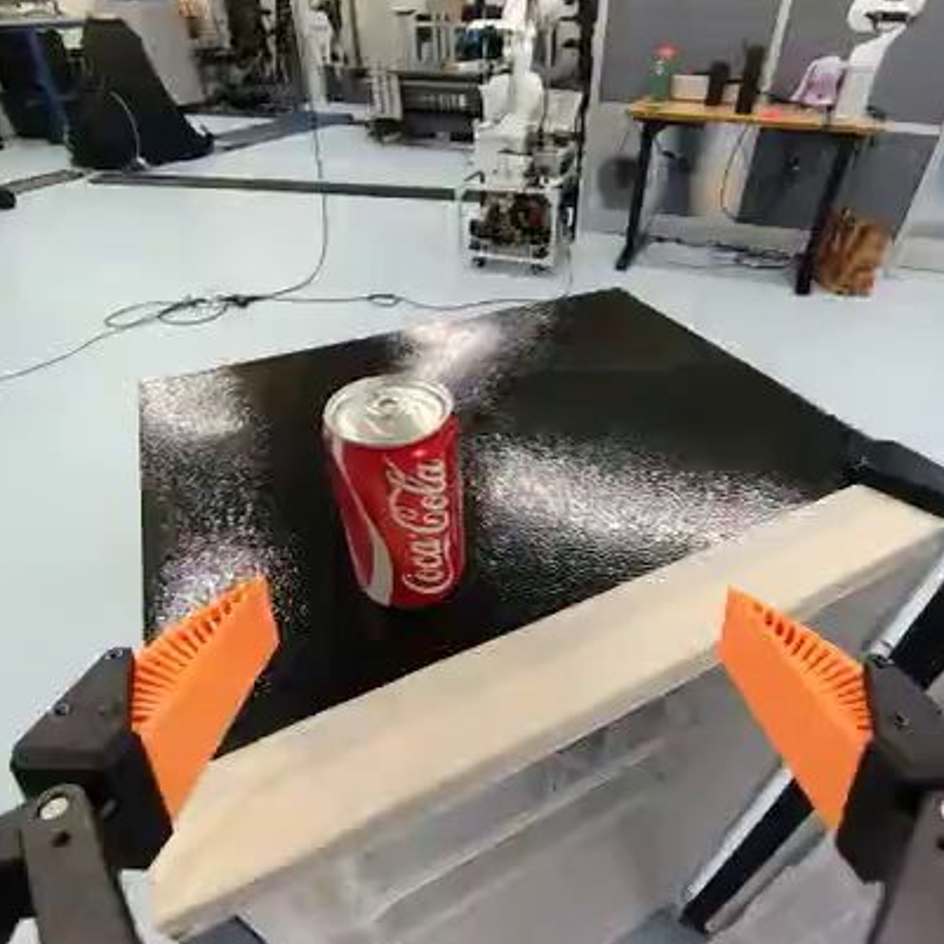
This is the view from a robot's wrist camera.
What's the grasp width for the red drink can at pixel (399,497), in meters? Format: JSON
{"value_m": 0.055}
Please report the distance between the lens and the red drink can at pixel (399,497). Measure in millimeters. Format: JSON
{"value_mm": 235}
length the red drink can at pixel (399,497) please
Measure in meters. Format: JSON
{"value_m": 0.114}
